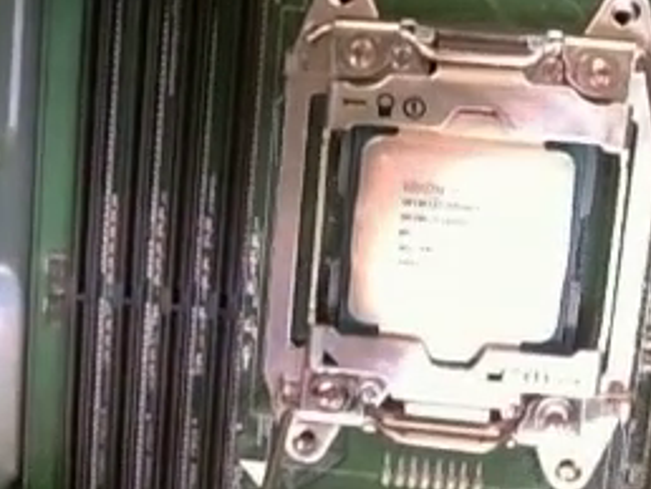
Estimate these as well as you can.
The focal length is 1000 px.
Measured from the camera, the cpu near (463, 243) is 198 millimetres away.
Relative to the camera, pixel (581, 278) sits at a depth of 200 millimetres.
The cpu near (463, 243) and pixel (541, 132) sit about 26 millimetres from each other.
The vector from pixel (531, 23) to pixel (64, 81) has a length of 96 millimetres.
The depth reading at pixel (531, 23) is 200 millimetres.
